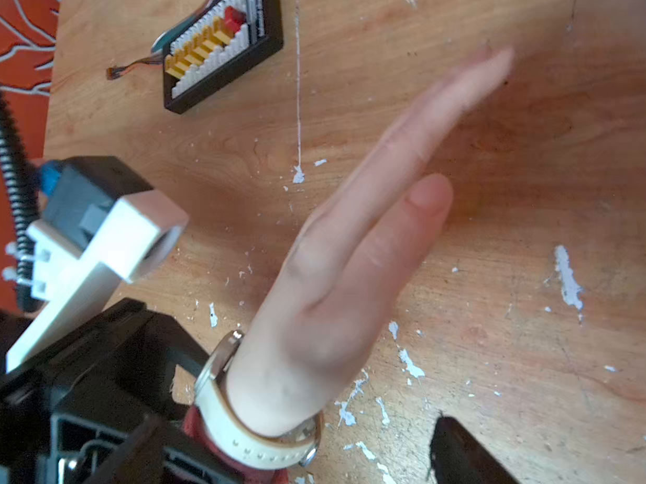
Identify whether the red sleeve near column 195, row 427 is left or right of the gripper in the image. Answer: left
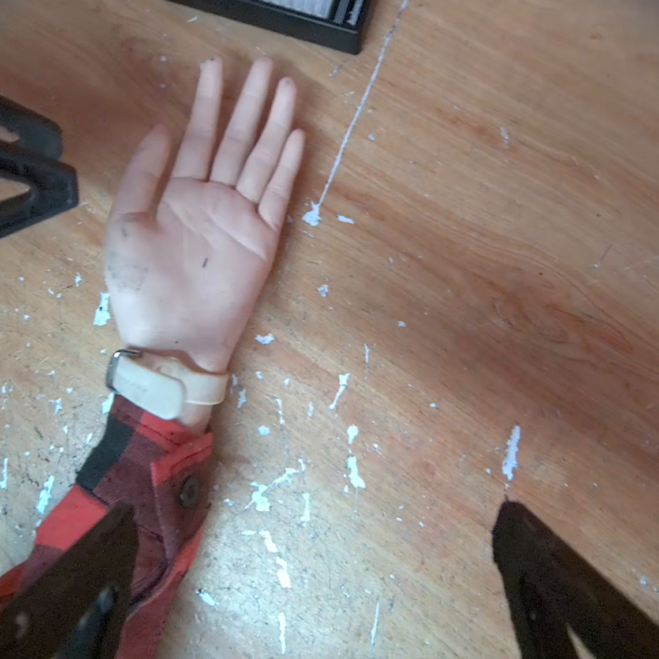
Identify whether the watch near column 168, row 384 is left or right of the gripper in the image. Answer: left
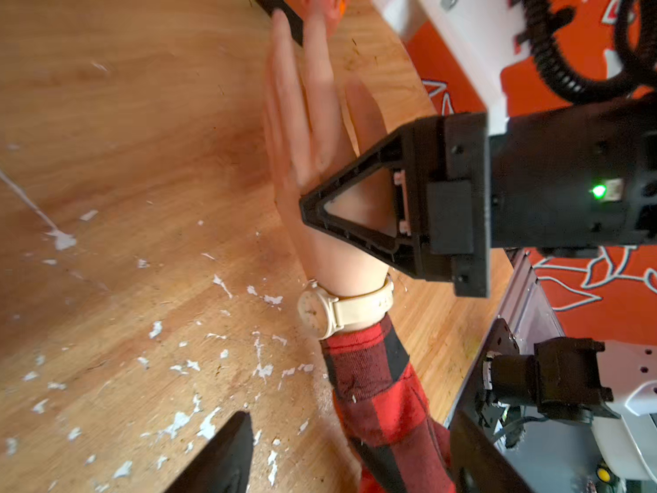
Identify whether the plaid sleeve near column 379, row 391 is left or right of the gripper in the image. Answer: right
